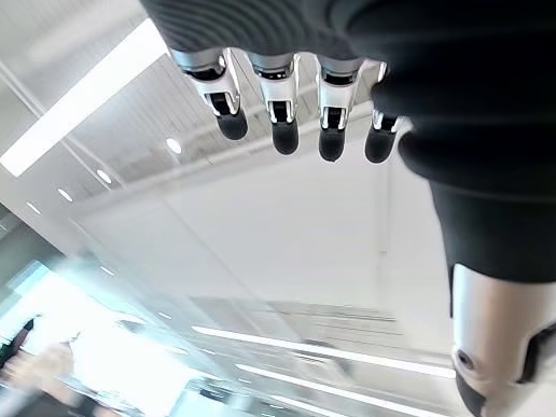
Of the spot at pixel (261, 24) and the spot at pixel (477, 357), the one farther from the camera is the spot at pixel (477, 357).
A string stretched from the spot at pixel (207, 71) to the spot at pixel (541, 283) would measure 4.6 in.
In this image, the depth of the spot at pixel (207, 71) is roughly 4.6 in.
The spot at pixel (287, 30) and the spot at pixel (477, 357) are 4.9 in apart.
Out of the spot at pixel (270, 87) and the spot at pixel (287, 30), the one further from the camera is the spot at pixel (270, 87).
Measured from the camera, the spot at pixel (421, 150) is 2.9 in away.
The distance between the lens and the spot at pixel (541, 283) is 3.2 in.
